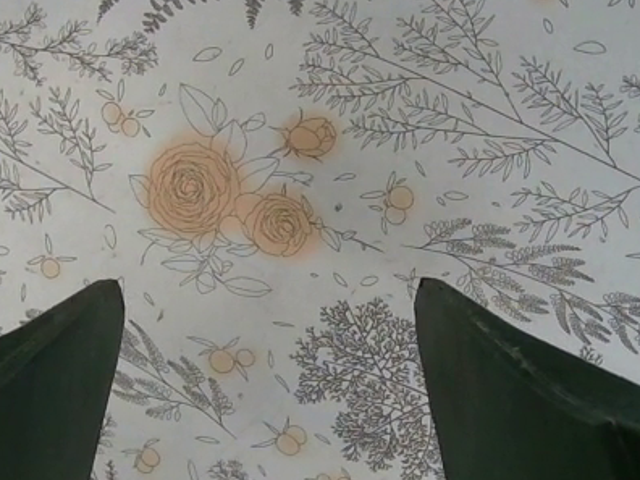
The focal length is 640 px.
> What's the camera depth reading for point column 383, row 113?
Roughly 26.0 cm from the viewpoint.
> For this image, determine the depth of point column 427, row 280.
25.7 cm.
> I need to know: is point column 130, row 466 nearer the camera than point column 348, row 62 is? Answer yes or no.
no
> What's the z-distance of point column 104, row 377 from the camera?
Point column 104, row 377 sits about 13.6 cm away.
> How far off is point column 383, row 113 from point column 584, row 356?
12.9 cm or so.
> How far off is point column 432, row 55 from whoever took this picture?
About 25.5 cm from the camera.
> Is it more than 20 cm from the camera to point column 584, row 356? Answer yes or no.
yes
